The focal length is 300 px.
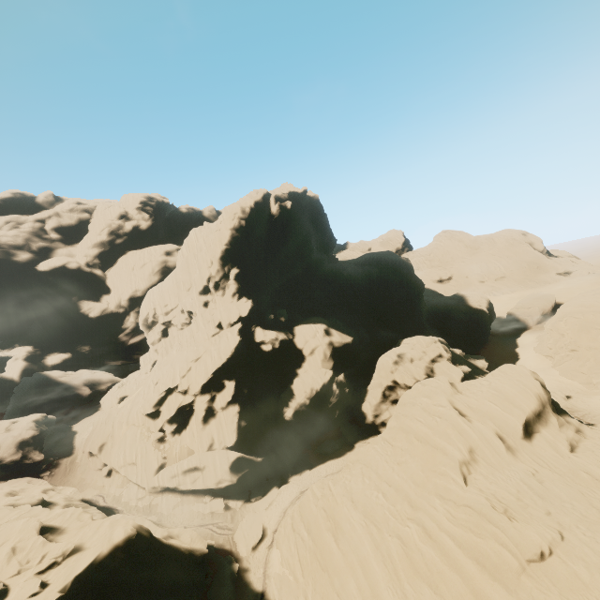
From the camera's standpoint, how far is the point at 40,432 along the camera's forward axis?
51.0 m

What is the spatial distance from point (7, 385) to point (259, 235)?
82.4 m

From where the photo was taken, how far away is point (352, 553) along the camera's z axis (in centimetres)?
2002

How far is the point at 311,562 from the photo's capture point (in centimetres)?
2416

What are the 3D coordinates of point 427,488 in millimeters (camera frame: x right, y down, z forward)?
(9091, 13519, 21469)

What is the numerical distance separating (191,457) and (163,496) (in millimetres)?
5784

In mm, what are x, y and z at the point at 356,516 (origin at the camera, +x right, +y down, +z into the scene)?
(4159, 15847, 22000)

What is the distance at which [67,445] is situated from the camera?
52.7 m

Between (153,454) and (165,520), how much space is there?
8798mm

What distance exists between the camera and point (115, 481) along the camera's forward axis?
4256cm

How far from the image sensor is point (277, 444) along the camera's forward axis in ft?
144

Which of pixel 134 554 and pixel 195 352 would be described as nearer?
pixel 134 554

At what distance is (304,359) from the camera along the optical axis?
1877 inches

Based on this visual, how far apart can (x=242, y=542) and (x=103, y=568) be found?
51.3ft

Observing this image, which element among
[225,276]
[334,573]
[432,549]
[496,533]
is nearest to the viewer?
[496,533]

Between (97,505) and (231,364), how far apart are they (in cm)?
2437

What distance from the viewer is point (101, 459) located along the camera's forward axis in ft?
147

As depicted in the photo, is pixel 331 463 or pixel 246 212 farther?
pixel 246 212

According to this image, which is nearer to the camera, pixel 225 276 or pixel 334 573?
pixel 334 573

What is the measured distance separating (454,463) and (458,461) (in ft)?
1.31

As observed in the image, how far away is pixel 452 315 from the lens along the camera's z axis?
223 ft

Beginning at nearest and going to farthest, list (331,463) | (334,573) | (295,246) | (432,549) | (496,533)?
(496,533) < (432,549) < (334,573) < (331,463) < (295,246)

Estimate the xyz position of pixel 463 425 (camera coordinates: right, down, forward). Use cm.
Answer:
(1291, 988, 2367)
